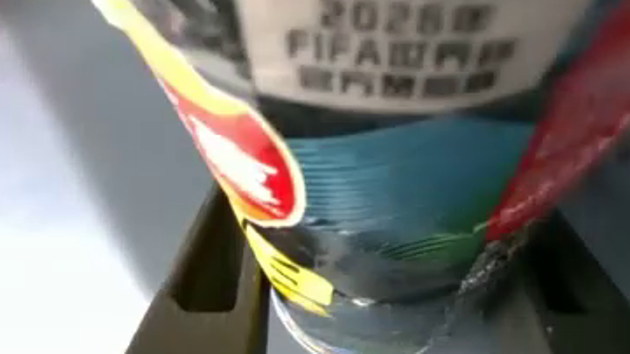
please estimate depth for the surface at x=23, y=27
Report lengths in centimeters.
Approximately 28.7cm.

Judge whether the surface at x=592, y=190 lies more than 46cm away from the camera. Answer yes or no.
No

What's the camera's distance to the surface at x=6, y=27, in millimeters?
It's about 288mm away.

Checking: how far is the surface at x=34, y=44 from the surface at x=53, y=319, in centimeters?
Looks like 13.7cm.

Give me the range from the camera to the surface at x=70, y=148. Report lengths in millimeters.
I'd say 257mm.

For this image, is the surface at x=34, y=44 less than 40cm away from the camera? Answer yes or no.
Yes

